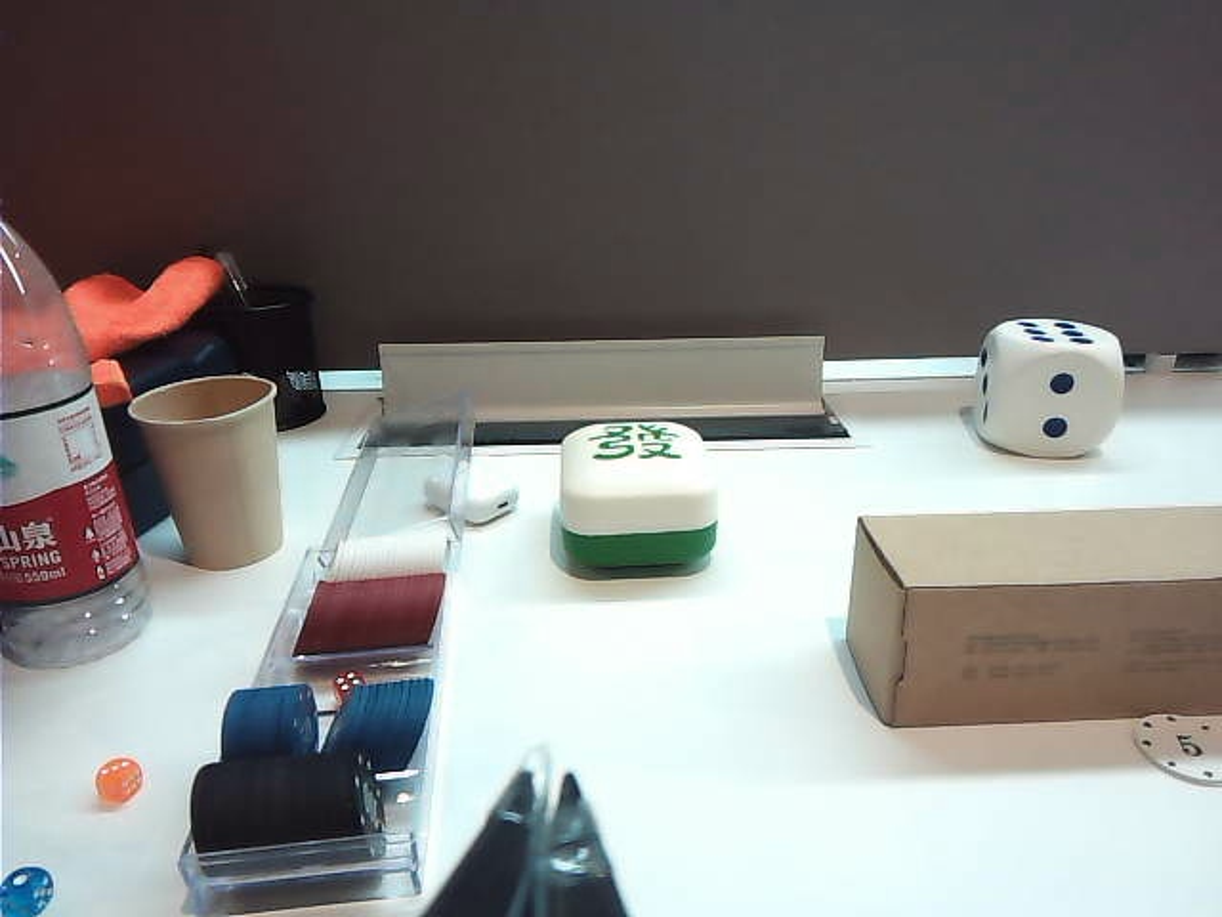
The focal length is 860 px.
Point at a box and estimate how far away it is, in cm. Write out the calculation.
Location: (999, 616)
Opposite edges: (1032, 512), (1039, 718)
Apparent span = √((1039 − 1032)² + (718 − 512)²) = 206 px
Actual span ≈ 8.8 cm
Depth = focal length × actual span ÷ apparent span = 860 × 8.8 ÷ 206 = 36.7 cm
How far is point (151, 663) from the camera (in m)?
0.41
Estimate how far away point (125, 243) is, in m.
0.68
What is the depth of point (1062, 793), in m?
0.33
